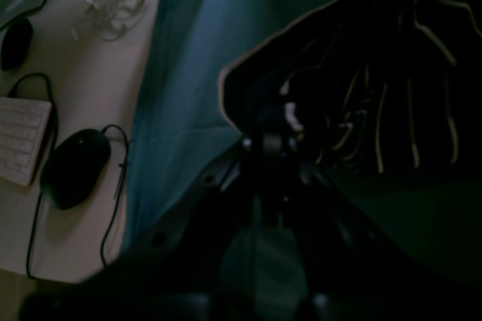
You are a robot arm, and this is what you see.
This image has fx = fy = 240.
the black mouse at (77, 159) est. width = 6.5 cm.
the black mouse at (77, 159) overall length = 10.6 cm.
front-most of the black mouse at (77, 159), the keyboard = The black mouse.
